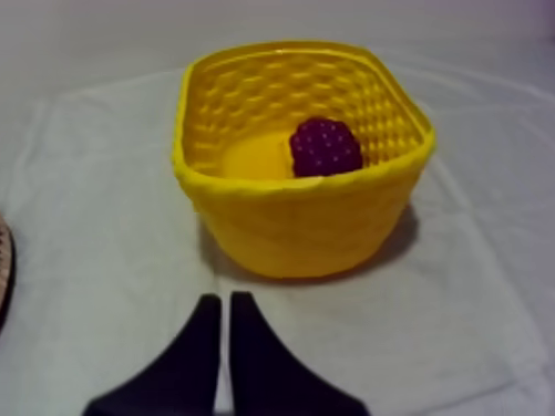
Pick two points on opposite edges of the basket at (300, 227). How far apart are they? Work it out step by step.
Physical size ≈ 15.8 cm
Opposite edges: (173, 159), (427, 159)
Apparent size = 427 - 173 = 254 px
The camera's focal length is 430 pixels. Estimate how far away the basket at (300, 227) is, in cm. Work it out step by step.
Depth = focal length * physical size / apparent size = 430 * 15.8 / 254 = 26.7 cm
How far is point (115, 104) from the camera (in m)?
0.572
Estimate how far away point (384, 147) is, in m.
0.350
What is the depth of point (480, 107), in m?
0.454
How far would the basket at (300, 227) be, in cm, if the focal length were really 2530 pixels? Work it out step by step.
Depth = focal length * physical size / apparent size = 2530 * 15.8 / 254 = 157.4 cm
